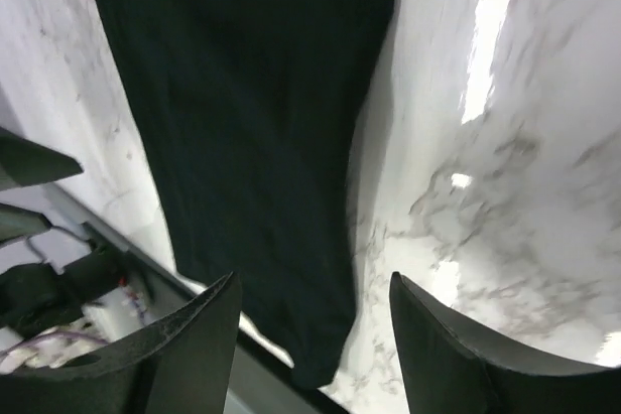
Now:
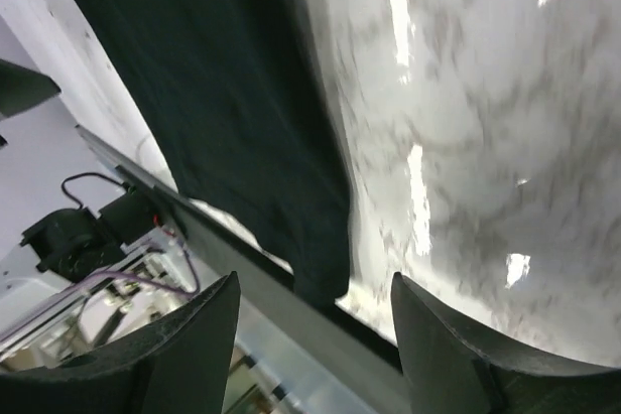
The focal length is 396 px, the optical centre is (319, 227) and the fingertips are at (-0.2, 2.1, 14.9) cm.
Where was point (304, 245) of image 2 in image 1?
[306, 340]
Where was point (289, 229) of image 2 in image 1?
[294, 326]
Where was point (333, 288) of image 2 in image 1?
[326, 377]
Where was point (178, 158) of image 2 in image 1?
[191, 251]
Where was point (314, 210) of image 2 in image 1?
[322, 317]
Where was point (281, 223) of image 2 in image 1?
[286, 320]
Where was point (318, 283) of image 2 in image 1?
[316, 373]
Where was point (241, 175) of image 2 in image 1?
[258, 279]
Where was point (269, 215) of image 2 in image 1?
[275, 312]
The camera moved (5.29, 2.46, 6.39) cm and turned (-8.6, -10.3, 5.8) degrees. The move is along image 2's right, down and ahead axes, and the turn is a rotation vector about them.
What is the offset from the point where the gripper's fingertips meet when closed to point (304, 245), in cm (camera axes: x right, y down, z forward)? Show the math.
Same point in image 1: (306, 340)
Lens distortion: small
Corrected for the turn = (306, 340) rotated by (8.6, 10.3, -5.8) degrees = (385, 276)
Disparity in x = 385 - 304 = 81 px
Pixels from centre = 385 - 319 = 66 px
Depth = (focal length * move right - pixels from centre * move ahead) / disparity = (396 * 5.29 - 66 * 6.39) / 81 = (2094.84 - 421.74) / 81 = 1673.1 / 81 = 20.7 cm
Right of the camera = (x - centre x) * depth / focal length = (304 - 319) * 20.7 / 396 = -0.8 cm
Down from the camera = (y - centre y) * depth / focal length = (245 - 227) * 20.7 / 396 = 0.9 cm
From the fingertips = (right, down, depth) - fingertips = (-0.8, 0.9, 20.7) - (-0.2, 2.1, 14.9) = (-0.6, -1.2, 5.8) cm
Between the fingers? no
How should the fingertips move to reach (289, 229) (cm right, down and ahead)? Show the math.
Same point in image 1: (294, 326)
Lens distortion: small
Corrected for the turn = (294, 326) rotated by (8.6, 10.3, -5.8) degrees = (372, 263)
Disparity in x = 372 - 289 = 83 px
Pixels from centre = 372 - 319 = 53 px
Depth = (focal length * move right - pixels from centre * move ahead) / disparity = (396 * 5.29 - 53 * 6.39) / 83 = (2094.84 - 338.67) / 83 = 1756.17 / 83 = 21.2 cm
Right of the camera = (x - centre x) * depth / focal length = (289 - 319) * 21.2 / 396 = -1.6 cm
Down from the camera = (y - centre y) * depth / focal length = (229 - 227) * 21.2 / 396 = 0.1 cm
From the fingertips = (right, down, depth) - fingertips = (-1.6, 0.1, 21.2) - (-0.2, 2.1, 14.9) = (-1.4, -2.0, 6.3) cm
Between the fingers? no
